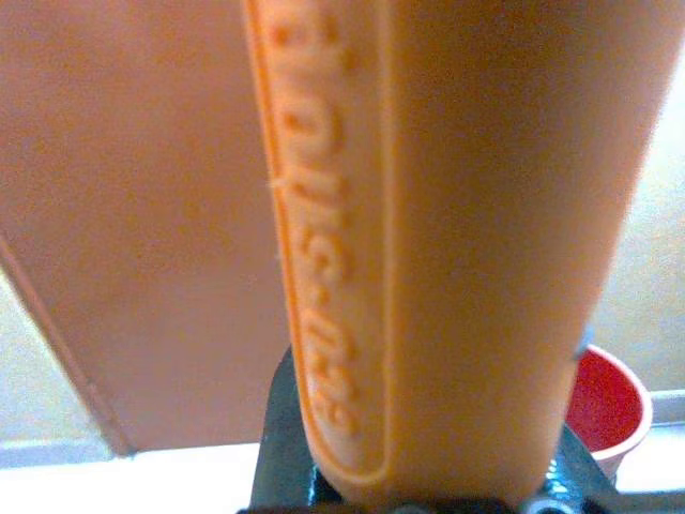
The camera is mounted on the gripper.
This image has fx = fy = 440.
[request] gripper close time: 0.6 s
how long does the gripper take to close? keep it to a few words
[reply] 0.6 s
[request] What's the range from the camera to the spot at 257,21? Report lengths in inches. No need to be exact. Leave out the unit.
[reply] 2
[request] Please give distance of the spot at 314,351 from the orange handle at 450,235. Report lengths in inches. No need to be exact. Leave out the unit.
[reply] 1
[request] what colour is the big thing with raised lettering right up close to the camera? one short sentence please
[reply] it's orange.
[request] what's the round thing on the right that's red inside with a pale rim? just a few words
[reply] an open cup or bucket-like container
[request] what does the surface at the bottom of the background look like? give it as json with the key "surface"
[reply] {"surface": "plain bright white"}
[request] What's the distance from my viewpoint to the orange handle at 450,235? Report lengths in inches. No need to be exact. Leave out the unit.
[reply] 2
